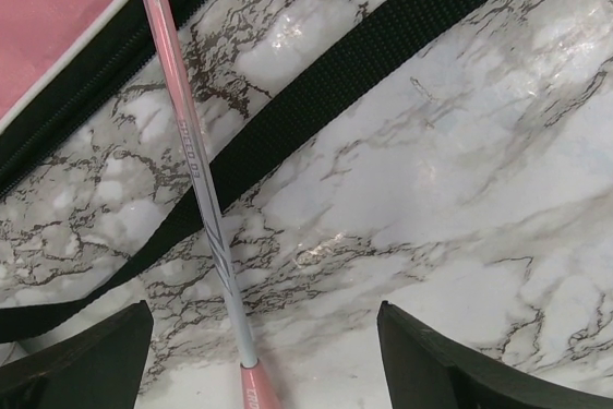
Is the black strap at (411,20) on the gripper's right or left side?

right

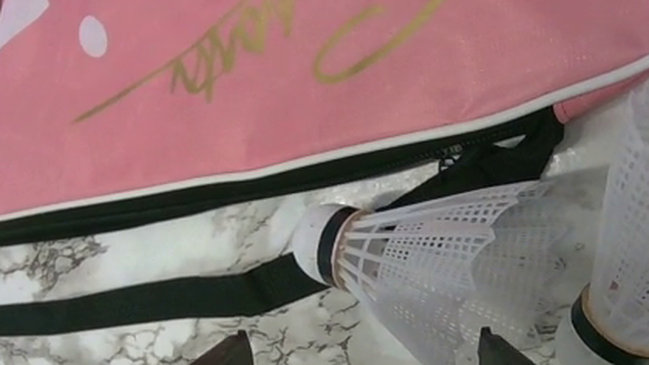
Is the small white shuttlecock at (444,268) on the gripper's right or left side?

right

